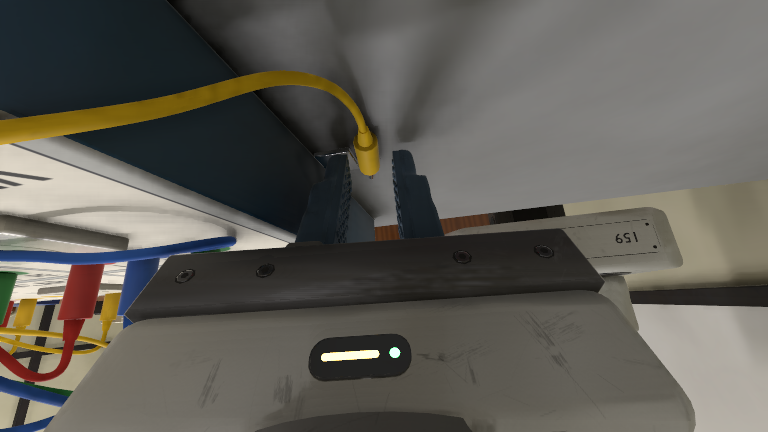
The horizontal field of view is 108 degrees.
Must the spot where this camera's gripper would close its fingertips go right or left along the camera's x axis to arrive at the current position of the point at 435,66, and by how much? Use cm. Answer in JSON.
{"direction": "right", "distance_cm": 2.7}

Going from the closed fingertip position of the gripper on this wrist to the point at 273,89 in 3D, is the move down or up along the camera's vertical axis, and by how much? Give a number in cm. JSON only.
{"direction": "up", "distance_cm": 2.5}

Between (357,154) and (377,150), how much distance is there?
0.011 m

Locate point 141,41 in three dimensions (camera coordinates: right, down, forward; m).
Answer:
(-0.061, -0.044, 0.071)

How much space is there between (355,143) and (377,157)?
0.055 ft

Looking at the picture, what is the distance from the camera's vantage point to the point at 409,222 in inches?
4.14

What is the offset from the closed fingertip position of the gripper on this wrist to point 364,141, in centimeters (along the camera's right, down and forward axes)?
(-0.3, -1.0, -1.8)

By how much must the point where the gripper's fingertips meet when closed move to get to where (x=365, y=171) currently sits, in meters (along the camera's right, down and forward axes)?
(-0.004, 0.001, 0.009)

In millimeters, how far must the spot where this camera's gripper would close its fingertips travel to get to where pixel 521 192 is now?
162

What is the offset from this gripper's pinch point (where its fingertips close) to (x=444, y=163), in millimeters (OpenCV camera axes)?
(48, -8, 30)

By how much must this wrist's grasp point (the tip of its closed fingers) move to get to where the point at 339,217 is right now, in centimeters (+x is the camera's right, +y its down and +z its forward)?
(-1.0, 2.8, -4.9)

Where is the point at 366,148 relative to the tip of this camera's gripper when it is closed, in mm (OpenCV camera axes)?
(-2, -8, -14)

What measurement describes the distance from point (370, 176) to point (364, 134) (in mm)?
49

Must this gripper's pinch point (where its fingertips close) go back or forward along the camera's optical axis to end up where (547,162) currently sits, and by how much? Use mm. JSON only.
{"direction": "forward", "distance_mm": 39}

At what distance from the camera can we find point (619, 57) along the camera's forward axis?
0.114 metres

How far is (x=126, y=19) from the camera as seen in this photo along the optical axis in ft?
0.224

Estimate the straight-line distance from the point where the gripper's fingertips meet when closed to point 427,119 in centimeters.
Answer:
4.0

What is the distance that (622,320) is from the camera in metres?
0.056

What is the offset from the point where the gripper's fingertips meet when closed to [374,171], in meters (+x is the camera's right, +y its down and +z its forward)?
(0.001, 0.000, 0.010)

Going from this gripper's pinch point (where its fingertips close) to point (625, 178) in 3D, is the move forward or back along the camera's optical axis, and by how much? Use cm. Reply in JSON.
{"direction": "forward", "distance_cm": 7.8}
